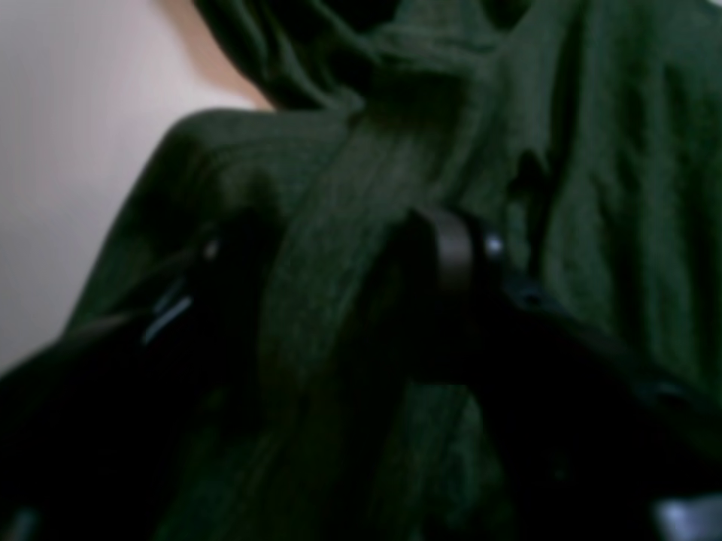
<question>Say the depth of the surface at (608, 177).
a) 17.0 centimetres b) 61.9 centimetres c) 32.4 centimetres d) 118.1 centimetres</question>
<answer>a</answer>
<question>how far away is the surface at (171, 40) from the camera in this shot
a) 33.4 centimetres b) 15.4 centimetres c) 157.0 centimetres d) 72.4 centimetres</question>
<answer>b</answer>
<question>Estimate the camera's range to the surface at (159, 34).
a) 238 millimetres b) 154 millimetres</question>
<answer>b</answer>
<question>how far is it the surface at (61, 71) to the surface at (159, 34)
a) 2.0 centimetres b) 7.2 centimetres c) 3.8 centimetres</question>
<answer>c</answer>
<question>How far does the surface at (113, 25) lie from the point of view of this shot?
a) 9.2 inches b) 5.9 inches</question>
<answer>b</answer>
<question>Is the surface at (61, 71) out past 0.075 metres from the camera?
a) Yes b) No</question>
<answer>a</answer>
